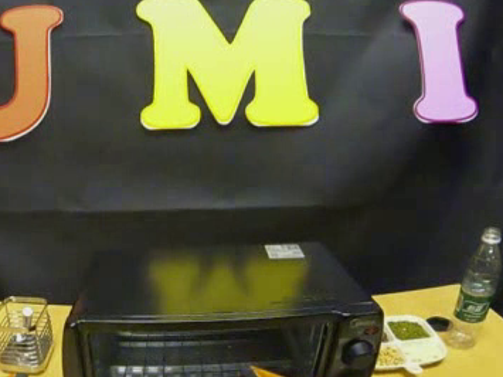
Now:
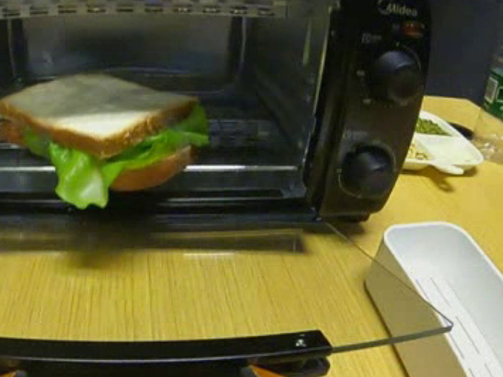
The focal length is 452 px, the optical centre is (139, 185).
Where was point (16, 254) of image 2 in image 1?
out of view
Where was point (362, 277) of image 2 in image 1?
out of view
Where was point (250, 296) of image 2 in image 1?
out of view
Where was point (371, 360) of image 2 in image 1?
out of view
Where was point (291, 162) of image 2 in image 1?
out of view
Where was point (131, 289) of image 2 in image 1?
out of view
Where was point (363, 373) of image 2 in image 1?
out of view
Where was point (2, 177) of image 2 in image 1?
out of view
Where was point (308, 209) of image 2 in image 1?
out of view
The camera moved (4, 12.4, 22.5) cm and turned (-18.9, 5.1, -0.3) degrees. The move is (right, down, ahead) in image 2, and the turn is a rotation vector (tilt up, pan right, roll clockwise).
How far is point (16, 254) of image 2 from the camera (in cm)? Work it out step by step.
Same point in image 1: out of view, so can't triangulate
Depth by eye ≈ 28.4 cm
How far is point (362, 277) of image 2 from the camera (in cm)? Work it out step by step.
Same point in image 1: out of view, so can't triangulate
Depth by eye ≈ 25.4 cm
